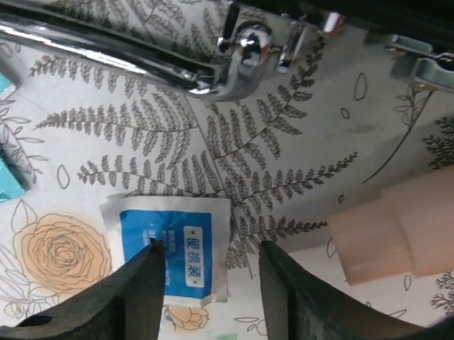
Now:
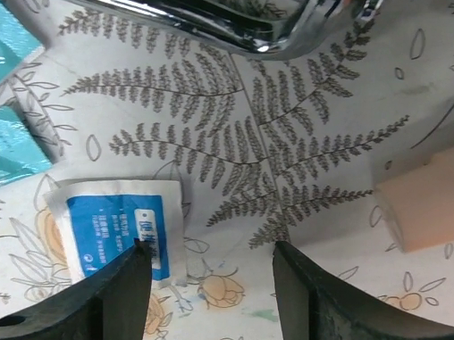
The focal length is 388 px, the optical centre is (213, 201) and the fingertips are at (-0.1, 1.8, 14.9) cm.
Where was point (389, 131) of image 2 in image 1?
[339, 167]
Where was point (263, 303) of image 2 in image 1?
[227, 327]
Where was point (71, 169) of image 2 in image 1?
[44, 195]
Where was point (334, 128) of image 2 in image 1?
[286, 163]
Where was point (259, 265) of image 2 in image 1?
[221, 290]
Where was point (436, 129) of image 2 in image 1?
[385, 166]
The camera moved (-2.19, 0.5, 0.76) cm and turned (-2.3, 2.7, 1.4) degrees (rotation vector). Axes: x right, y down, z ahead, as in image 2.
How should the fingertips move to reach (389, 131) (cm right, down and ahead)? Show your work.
Same point in image 1: (339, 167)
Lens distortion: small
With the camera's turn undone = (339, 167) rotated by (2.3, -2.7, -1.4) degrees = (319, 149)
Parallax in x = 319 − 389 = -70 px
Pixels from centre = 319 − 213 = 106 px
Depth = (focal length × move right − pixels from centre × move ahead) ÷ parallax = (388 × (-2.19) − 106 × 0.76) ÷ (-70) = (-849.72 − 80.56) ÷ (-70) = -930.28 ÷ (-70) = 13.3 cm
Right of the camera = (x − centre x) × depth ÷ focal length = (389 − 213) × 13.3 ÷ 388 = 6.0 cm
Down from the camera = (y − centre y) × depth ÷ focal length = (131 − 201) × 13.3 ÷ 388 = -2.4 cm
Offset = (right, down, depth) − fingertips = (6.0, -2.4, 13.3) − (-0.1, 1.8, 14.9) = (6.1, -4.2, -1.6) cm
Between the fingers? no
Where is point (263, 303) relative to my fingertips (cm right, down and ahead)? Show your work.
Same point in image 1: (227, 327)
Lens distortion: small
With the camera's turn undone = (227, 327) rotated by (2.3, -2.7, -1.4) degrees = (211, 310)
Parallax in x = 211 − 263 = -52 px
Pixels from centre = 211 − 213 = -2 px
Depth = (focal length × move right − pixels from centre × move ahead) ÷ parallax = (388 × (-2.19) − (-2) × 0.76) ÷ (-52) = (-849.72 − (-1.52)) ÷ (-52) = -848.2 ÷ (-52) = 16.3 cm
Right of the camera = (x − centre x) × depth ÷ focal length = (263 − 213) × 16.3 ÷ 388 = 2.1 cm
Down from the camera = (y − centre y) × depth ÷ focal length = (303 − 201) × 16.3 ÷ 388 = 4.3 cm
Offset = (right, down, depth) − fingertips = (2.1, 4.3, 16.3) − (-0.1, 1.8, 14.9) = (2.2, 2.5, 1.4) cm
Between the fingers? no
